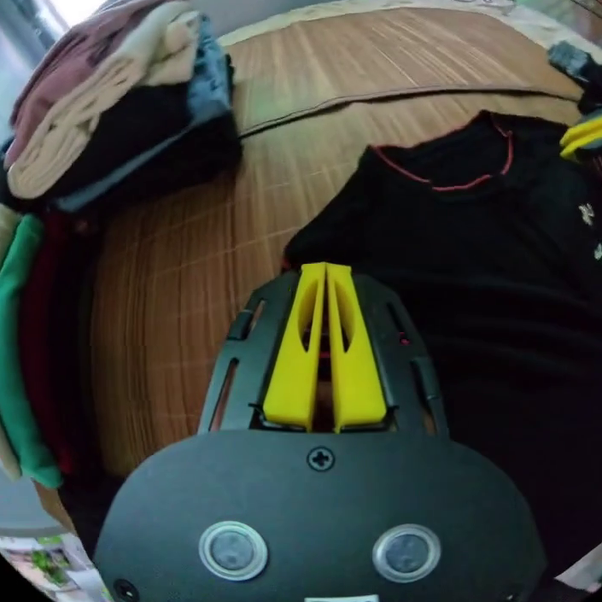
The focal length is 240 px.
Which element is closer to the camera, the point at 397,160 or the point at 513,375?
the point at 513,375

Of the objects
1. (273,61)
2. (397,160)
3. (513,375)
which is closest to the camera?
(513,375)

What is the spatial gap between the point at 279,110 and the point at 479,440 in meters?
0.485

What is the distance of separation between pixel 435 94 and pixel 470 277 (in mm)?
295

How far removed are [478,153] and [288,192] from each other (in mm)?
236

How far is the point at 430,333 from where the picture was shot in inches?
6.89

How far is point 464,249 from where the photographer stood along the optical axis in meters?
0.181

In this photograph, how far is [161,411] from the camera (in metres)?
0.243

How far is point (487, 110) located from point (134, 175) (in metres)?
0.502

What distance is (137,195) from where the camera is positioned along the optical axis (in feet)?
1.009

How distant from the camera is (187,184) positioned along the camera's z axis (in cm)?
30.7

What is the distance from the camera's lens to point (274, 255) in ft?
0.811

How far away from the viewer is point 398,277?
0.190 meters

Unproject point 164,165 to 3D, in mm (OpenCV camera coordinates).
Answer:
(-185, -171, 255)

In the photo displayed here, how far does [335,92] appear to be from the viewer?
0.280m

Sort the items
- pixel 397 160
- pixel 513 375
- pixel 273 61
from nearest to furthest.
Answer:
pixel 513 375 < pixel 397 160 < pixel 273 61

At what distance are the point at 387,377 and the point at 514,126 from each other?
38.2 cm

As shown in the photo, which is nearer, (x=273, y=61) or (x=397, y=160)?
(x=397, y=160)

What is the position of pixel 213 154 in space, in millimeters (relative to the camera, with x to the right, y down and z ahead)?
(-119, -187, 265)

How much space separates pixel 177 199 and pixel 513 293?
43.5 cm

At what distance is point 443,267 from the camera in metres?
0.183

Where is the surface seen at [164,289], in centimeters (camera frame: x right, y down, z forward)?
(-17.4, -1.1, 27.9)
